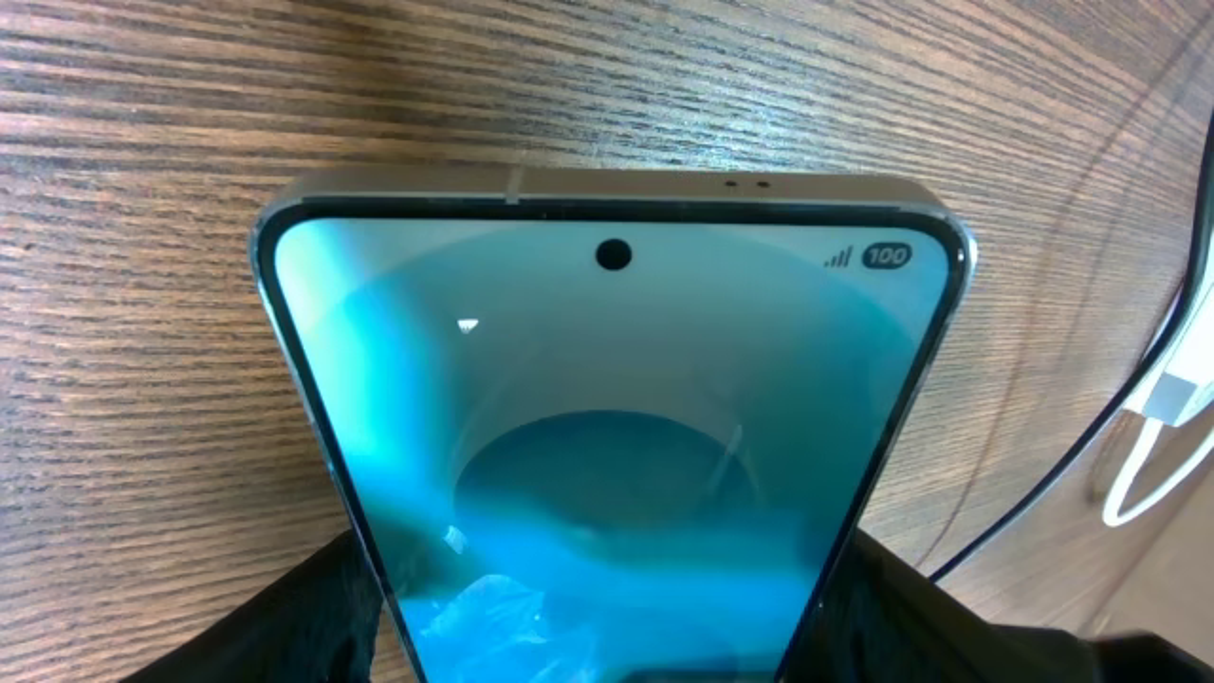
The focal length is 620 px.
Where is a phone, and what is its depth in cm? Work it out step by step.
Position in the image: (609, 351)
Edge pixels: (313, 424), (898, 424)
Size in the image = 898 - 313 = 585 px
Physical size ≈ 6.4 cm
Depth = focal length · physical size / size in the image = 620 · 6.4 / 585 = 6.8 cm
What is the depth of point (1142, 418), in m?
0.352
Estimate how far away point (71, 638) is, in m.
0.088
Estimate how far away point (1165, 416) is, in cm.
30.5
